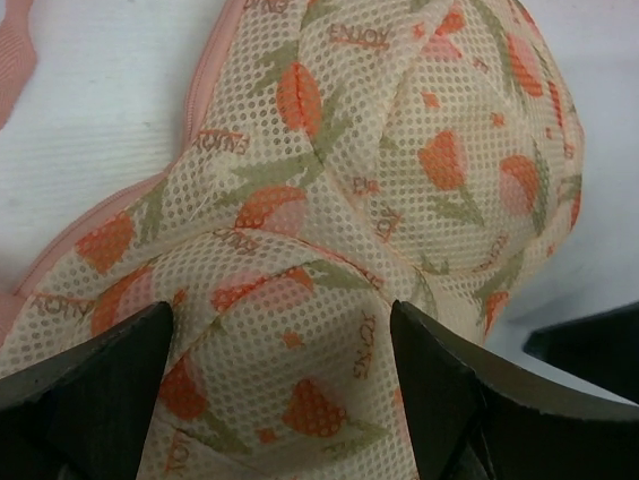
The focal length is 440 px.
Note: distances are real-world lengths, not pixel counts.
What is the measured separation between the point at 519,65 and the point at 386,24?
6.0 centimetres

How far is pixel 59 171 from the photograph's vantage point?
0.510ft

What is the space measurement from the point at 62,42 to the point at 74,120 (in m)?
0.028

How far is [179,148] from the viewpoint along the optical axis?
172mm

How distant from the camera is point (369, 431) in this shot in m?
0.147

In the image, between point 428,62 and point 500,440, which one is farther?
point 428,62

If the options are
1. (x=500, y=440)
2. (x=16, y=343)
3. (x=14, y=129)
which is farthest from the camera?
(x=14, y=129)

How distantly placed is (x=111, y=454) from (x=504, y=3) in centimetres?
20.1

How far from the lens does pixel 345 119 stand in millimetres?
145

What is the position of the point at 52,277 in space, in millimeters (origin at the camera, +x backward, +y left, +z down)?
(-134, 83, 12)

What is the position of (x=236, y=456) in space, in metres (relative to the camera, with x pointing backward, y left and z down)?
(-0.137, 0.026, 0.068)

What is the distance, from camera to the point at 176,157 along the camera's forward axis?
0.172m

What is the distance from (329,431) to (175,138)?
12.2 centimetres

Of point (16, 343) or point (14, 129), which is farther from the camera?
point (14, 129)

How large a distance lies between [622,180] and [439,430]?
0.261 metres

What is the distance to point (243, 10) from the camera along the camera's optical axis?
5.90 inches

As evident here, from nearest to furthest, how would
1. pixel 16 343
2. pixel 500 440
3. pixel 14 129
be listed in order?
pixel 500 440 → pixel 16 343 → pixel 14 129

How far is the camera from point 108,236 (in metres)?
0.137

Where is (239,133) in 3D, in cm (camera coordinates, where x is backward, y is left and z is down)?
(-14.2, 2.6, -3.5)

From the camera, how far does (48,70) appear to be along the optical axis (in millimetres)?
153

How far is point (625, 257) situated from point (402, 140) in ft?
0.741

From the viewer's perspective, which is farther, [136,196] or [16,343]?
[136,196]

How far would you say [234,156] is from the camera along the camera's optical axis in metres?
0.142
